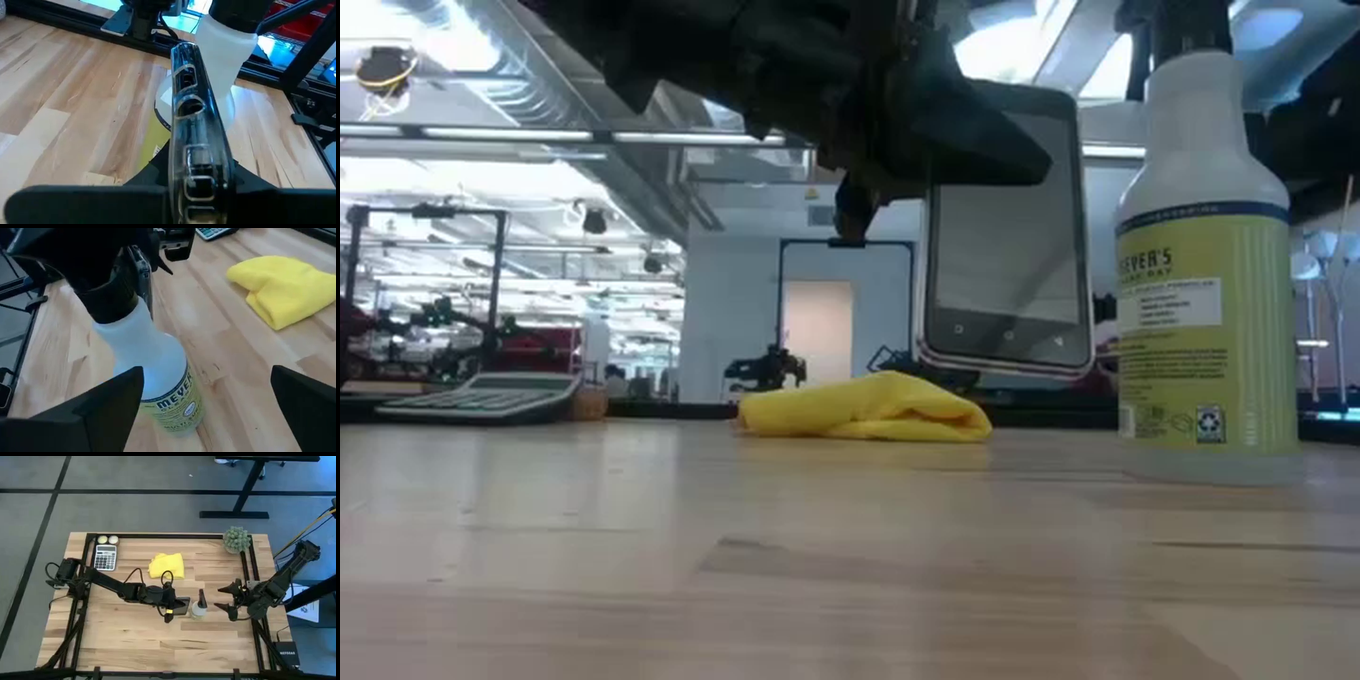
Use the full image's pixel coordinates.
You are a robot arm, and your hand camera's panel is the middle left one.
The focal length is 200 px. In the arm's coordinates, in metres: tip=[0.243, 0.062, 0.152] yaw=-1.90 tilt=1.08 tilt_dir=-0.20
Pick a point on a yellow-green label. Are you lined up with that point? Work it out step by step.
Yellow-green label: pixel (172, 410)
Going straight down, the gripper lands at: (235, 446)
Gap right in the picture ≈ -0.052 m
Gap up in the picture ≈ 0.016 m
Picture right, in the arm's axes = (cos(yaw), sin(yaw)) = (cos(-1.90), sin(-1.90)) = (-0.323, -0.946)
Picture up, in the arm's axes = (-sin(yaw), cos(yaw)) = (0.946, -0.323)
Move = gap right × picture right + gap up × picture up = -0.052 × (-0.323, -0.946) + 0.016 × (0.946, -0.323) = (0.032, 0.044) m
Goal = tip + move = (0.243, 0.062) + (0.032, 0.044) = (0.275, 0.106) m
Distance to move = √(0.032² + 0.044²) = 0.054 m
Lined up (within 0.02 m)? 0.054 ≥ 0.02, so no
